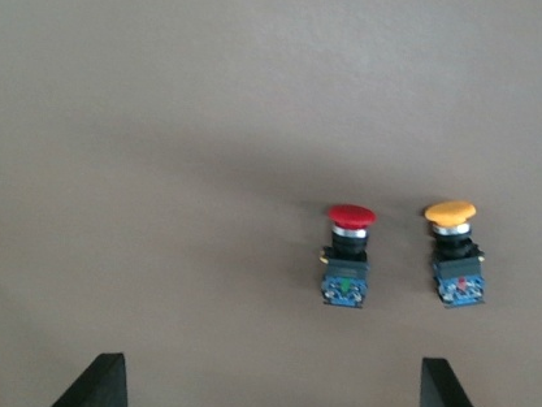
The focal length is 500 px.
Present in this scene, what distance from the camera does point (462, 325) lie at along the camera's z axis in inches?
16.70

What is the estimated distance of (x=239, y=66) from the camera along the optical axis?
407 mm

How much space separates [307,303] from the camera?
0.439m

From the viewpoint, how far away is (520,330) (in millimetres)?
418

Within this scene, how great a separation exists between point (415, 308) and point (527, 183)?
0.458 ft

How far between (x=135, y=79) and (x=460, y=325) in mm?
344

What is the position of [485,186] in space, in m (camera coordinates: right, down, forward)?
(0.175, -0.014, 0.398)

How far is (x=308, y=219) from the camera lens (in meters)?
0.424

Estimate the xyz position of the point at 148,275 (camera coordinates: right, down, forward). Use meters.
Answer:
(-0.106, 0.062, 0.454)

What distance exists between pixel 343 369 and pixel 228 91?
0.856ft

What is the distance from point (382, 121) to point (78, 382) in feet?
1.049

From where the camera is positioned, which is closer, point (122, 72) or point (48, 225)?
point (122, 72)

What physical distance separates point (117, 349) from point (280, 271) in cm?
16.9

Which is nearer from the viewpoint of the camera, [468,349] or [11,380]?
[468,349]

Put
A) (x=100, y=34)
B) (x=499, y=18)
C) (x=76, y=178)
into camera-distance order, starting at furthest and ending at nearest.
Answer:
(x=76, y=178)
(x=100, y=34)
(x=499, y=18)

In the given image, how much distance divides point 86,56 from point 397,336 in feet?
1.158

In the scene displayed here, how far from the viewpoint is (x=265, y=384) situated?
0.460 metres

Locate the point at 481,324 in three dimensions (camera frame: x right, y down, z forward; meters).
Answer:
(0.181, 0.104, 0.421)

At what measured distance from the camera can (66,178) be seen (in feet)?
1.463

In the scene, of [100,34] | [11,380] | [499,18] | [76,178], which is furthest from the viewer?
[11,380]

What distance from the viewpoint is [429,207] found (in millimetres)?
407

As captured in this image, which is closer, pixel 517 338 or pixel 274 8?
pixel 274 8

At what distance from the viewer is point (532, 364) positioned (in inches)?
16.63
